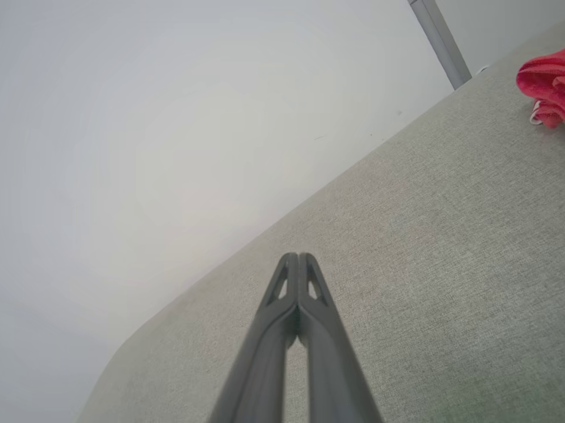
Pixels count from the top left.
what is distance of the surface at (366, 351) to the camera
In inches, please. 8 in
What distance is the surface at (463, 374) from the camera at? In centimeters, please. 16 cm
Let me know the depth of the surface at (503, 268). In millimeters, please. 176 mm
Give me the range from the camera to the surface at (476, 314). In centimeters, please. 17 cm
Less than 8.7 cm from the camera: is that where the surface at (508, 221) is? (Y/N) N
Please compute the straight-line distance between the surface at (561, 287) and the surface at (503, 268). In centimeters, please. 3 cm
